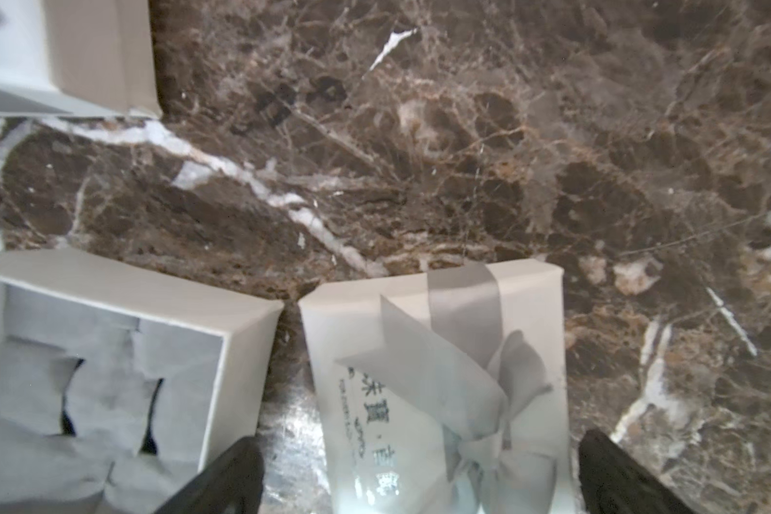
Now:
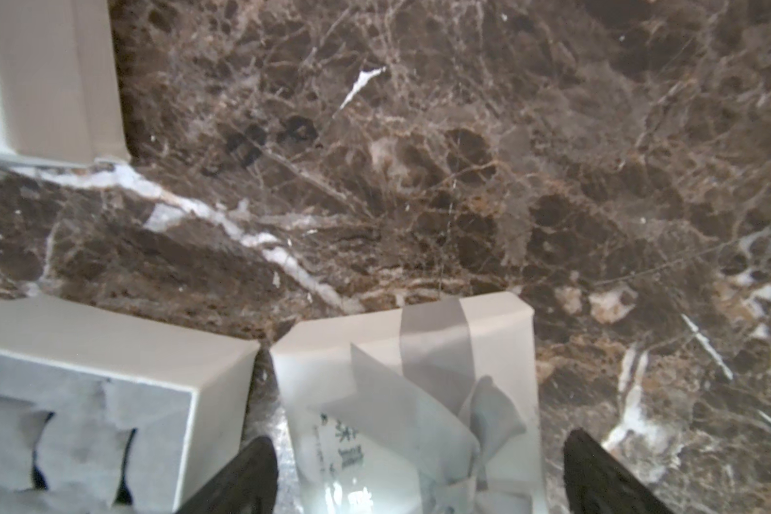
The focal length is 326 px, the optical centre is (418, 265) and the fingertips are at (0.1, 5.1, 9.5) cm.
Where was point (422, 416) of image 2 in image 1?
[450, 369]
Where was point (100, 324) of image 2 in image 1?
[128, 277]
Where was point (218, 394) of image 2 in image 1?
[244, 347]
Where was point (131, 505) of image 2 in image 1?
[156, 454]
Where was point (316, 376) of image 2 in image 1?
[344, 329]
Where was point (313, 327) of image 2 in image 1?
[338, 286]
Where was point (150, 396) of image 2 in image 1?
[178, 346]
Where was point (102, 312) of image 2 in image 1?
[129, 267]
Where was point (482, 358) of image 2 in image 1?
[511, 315]
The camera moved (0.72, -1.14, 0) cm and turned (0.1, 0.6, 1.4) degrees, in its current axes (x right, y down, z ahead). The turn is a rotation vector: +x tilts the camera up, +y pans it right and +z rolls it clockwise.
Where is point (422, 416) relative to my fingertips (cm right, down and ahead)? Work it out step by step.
Match in image 1: (450, 369)
Lens distortion: small
With the camera's turn undone = (450, 369) rotated by (-0.1, -0.6, -1.4) degrees = (449, 369)
Disparity in y = 369 - 416 = -47 px
Pixels from centre = 369 - 265 = 104 px
Depth = (focal length * move down - pixels from centre * move ahead) / disparity = (326 * (-1.14) - 104 * 0) / (-47) = (-371.64 - 0) / (-47) = -371.64 / (-47) = 7.9 cm
Right of the camera ~ 0.1 cm
Down from the camera ~ 3.4 cm
Offset = (right, down, depth) - fingertips = (0.1, 3.4, 7.9) - (0.1, 5.1, 9.5) = (0.0, -1.7, -1.6) cm
Is that point where the fingertips would close? no
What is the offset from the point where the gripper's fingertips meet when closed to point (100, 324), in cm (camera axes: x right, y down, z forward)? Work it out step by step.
Match in image 1: (128, 277)
Lens distortion: small
With the camera's turn undone = (128, 277) rotated by (-0.1, -0.6, -1.4) degrees = (122, 285)
Disparity in y = 285 - 324 = -39 px
Pixels from centre = 285 - 265 = 20 px
Depth = (focal length * move down - pixels from centre * move ahead) / disparity = (326 * (-1.14) - 20 * 0) / (-39) = (-371.64 - 0) / (-39) = -371.64 / (-39) = 9.5 cm
Right of the camera = (x - centre x) * depth / focal length = (100 - 418) * 9.5 / 326 = -9.3 cm
Down from the camera = (y - centre y) * depth / focal length = (324 - 265) * 9.5 / 326 = 1.7 cm
Offset = (right, down, depth) - fingertips = (-9.3, 1.7, 9.5) - (0.1, 5.1, 9.5) = (-9.4, -3.4, 0.0) cm
Is that point where the fingertips would close? no
